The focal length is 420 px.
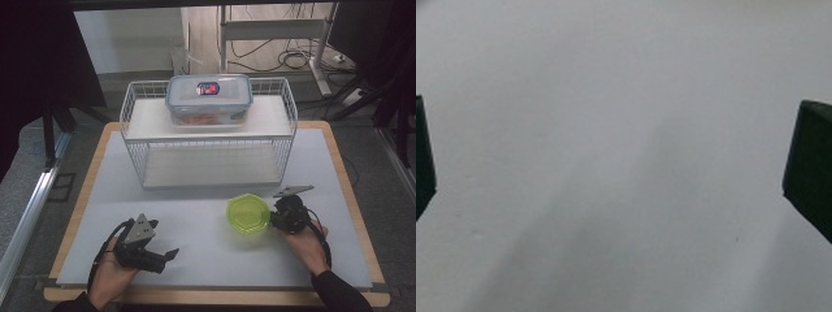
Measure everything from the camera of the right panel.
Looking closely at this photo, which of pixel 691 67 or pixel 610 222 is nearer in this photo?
pixel 610 222

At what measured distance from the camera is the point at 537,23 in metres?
0.185

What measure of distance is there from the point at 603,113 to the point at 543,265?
0.205ft

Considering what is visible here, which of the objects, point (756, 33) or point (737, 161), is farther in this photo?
point (756, 33)

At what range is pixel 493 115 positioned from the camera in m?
0.161

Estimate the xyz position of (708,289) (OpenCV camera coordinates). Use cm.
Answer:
(2.6, 4.2, 13.7)

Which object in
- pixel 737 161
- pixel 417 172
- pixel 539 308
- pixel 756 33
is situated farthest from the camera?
pixel 756 33

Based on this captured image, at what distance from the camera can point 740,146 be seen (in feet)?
0.533

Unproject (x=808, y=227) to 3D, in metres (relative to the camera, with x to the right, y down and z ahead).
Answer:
(0.062, 0.024, 0.150)

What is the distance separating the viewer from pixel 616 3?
194 millimetres

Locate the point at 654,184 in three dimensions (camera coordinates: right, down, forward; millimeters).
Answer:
(11, 10, 153)

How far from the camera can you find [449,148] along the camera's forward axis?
0.504ft

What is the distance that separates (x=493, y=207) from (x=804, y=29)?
15.5 centimetres

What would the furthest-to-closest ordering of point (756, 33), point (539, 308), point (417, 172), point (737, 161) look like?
1. point (756, 33)
2. point (737, 161)
3. point (539, 308)
4. point (417, 172)

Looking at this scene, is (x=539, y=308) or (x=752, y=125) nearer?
(x=539, y=308)

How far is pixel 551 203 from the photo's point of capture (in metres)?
0.147

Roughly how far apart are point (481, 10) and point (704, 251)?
14.4 centimetres

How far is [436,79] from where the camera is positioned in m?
0.168

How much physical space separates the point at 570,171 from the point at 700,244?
52 mm

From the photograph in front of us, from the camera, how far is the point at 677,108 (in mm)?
169

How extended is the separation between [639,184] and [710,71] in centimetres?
6.1

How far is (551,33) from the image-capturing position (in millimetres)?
183
